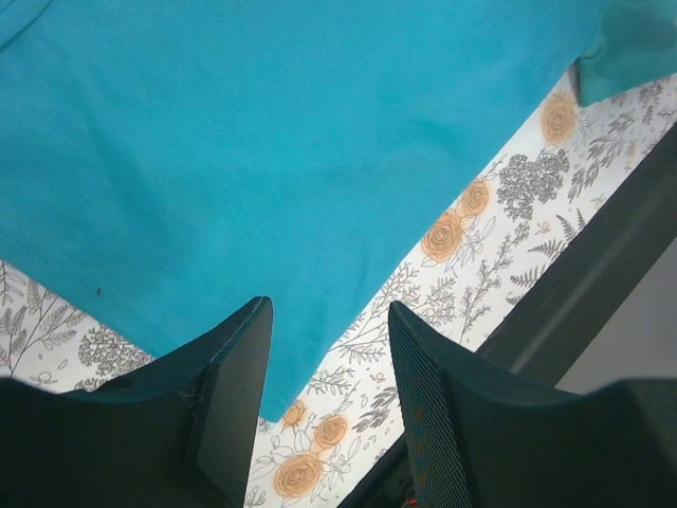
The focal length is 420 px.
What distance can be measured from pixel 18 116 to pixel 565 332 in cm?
47.0

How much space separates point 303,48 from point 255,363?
195 mm

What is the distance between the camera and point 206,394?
3.00 inches

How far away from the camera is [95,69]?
0.202 m

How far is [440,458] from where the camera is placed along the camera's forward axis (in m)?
0.075

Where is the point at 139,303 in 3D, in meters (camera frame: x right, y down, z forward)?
(-0.109, 0.026, 0.236)

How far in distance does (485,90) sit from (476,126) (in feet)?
0.086

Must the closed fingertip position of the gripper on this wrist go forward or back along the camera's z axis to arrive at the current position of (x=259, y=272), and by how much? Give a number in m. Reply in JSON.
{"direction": "forward", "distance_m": 0.114}

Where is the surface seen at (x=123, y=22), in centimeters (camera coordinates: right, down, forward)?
(-10.2, -11.6, 20.3)

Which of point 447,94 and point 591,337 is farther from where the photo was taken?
point 591,337

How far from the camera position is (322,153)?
0.262m

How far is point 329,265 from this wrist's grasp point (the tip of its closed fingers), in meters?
0.134

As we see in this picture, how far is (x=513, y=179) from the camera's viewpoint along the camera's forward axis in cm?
34.0

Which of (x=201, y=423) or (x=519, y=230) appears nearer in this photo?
(x=201, y=423)

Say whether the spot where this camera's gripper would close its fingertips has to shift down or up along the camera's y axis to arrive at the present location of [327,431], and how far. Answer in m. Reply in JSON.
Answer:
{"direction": "down", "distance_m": 0.115}

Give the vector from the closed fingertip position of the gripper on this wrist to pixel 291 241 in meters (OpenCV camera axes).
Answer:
(-0.024, -0.028, 0.119)

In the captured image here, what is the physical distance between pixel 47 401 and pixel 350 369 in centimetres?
28.8

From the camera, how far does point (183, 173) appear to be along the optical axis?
230 millimetres

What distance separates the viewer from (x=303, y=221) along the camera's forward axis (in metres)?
0.268

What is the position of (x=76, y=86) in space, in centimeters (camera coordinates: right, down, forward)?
(-12.4, -8.4, 20.1)

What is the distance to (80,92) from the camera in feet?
0.663

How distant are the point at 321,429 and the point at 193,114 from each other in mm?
237

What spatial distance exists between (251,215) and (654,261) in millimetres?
461

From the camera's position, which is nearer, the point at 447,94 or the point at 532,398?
the point at 532,398

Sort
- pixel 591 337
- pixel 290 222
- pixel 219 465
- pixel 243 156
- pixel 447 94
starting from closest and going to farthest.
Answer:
pixel 219 465 < pixel 243 156 < pixel 290 222 < pixel 447 94 < pixel 591 337

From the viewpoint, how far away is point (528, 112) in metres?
0.326

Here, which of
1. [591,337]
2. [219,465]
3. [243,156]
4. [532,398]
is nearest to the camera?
[532,398]
